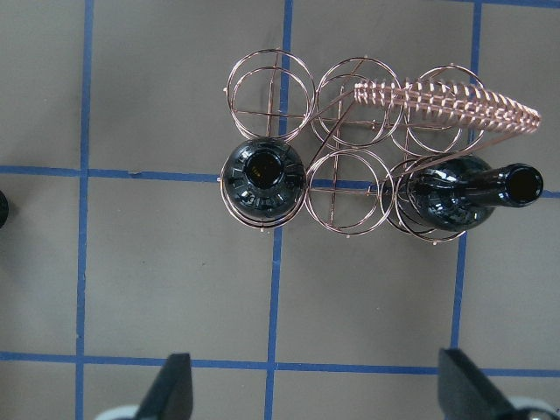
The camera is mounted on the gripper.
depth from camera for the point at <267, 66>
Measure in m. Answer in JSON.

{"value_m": 0.472}

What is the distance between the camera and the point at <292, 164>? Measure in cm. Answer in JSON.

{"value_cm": 34.5}

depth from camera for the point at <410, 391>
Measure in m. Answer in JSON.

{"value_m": 0.536}

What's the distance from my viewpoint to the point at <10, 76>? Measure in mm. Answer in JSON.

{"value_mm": 493}

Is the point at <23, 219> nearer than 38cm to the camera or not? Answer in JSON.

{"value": false}

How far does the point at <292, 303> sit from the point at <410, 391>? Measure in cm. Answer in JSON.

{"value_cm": 19.8}

